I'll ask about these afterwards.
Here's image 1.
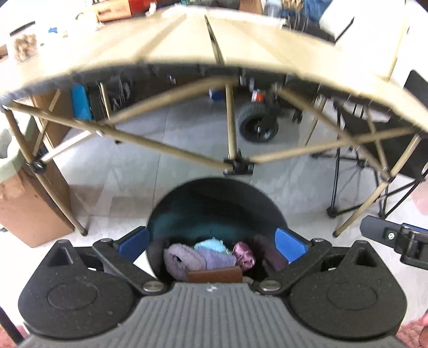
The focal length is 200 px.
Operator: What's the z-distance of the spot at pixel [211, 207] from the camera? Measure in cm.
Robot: 41.0 centimeters
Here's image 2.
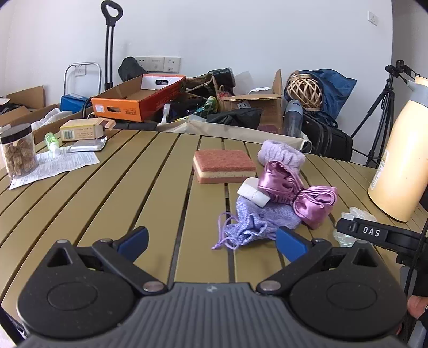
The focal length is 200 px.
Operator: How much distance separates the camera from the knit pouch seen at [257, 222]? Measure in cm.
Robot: 19.9 centimeters
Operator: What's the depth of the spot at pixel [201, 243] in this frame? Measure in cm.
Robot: 22.5 centimeters
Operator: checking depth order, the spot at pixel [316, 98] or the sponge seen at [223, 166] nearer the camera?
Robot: The sponge seen at [223, 166]
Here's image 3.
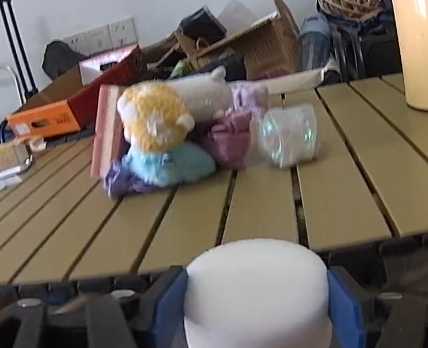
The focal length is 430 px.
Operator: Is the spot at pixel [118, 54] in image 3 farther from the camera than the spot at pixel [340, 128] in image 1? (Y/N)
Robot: Y
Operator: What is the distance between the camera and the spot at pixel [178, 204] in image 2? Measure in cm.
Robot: 28.5 centimeters
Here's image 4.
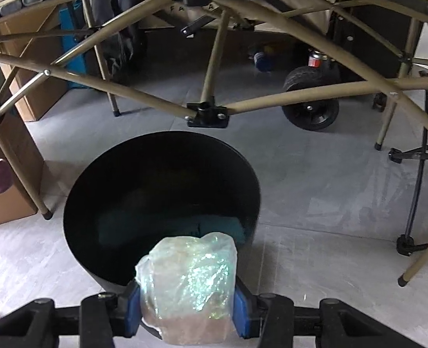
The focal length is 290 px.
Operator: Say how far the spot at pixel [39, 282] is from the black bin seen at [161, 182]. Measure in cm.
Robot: 37.6 centimeters
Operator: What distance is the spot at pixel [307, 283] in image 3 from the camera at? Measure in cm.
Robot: 12.5 centimeters
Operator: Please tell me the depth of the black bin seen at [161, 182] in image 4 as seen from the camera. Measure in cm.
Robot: 43.4 centimeters
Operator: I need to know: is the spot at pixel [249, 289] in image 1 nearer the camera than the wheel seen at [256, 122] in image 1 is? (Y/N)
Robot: Y
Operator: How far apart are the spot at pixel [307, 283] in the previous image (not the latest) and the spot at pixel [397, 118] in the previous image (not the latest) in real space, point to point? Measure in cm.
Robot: 41.4 centimeters
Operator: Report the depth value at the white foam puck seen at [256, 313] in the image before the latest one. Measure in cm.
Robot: 11.9 centimeters
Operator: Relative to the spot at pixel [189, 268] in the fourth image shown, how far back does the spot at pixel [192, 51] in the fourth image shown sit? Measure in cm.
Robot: 116.3 centimeters
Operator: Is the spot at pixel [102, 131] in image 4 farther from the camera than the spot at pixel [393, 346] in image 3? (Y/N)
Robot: Y
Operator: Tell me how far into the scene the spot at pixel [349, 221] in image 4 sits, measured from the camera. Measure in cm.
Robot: 60.9 centimeters
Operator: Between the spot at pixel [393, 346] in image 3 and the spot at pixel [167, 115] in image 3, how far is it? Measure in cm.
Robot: 32.5 centimeters
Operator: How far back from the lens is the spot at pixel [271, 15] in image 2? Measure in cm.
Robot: 78.0 centimeters
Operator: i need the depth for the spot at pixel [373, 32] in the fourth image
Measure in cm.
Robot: 54.0 centimeters
